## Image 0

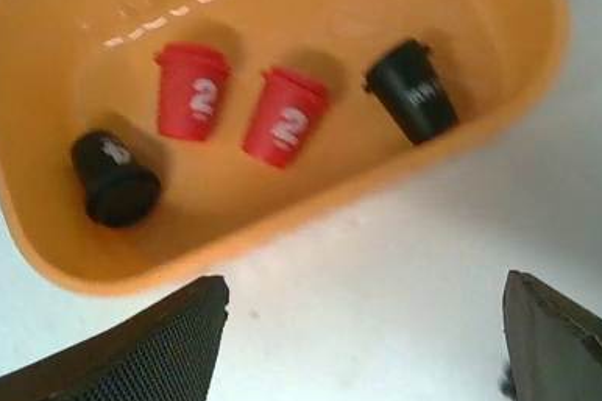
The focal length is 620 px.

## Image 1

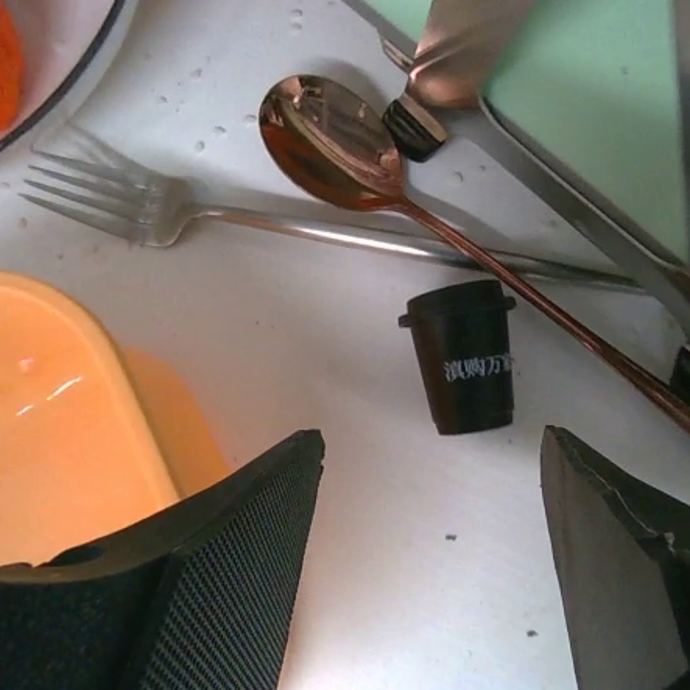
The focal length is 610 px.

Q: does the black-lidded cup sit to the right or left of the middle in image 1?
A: Right
